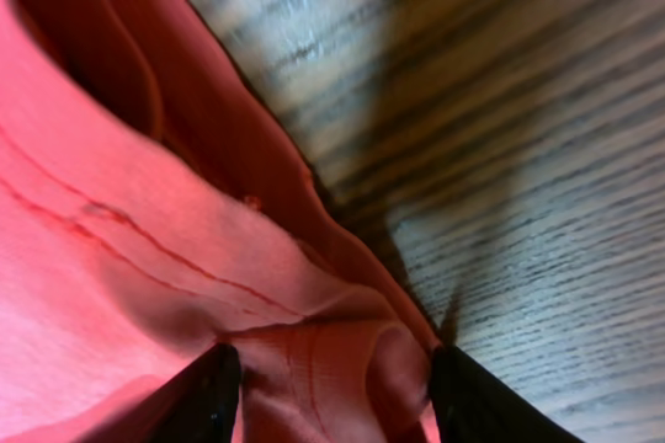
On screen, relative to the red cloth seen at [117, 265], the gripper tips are lower.
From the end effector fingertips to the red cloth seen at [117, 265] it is 0.05 m.
